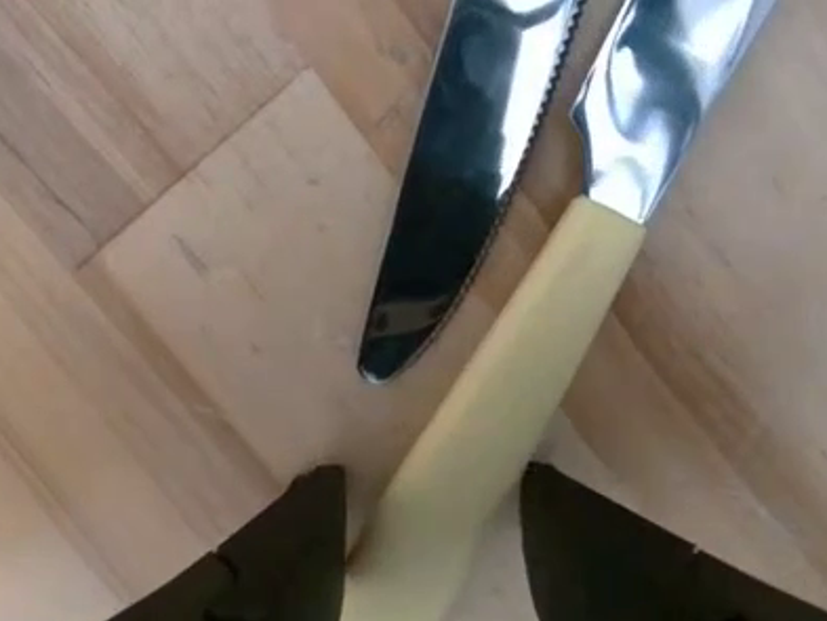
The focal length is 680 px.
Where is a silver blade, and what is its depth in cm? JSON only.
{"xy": [506, 38], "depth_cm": 8.6}
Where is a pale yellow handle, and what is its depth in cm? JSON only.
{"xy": [459, 472], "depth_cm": 10.2}
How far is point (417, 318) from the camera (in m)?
0.098
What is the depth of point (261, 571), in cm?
7.1
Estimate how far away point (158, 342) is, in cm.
10.4
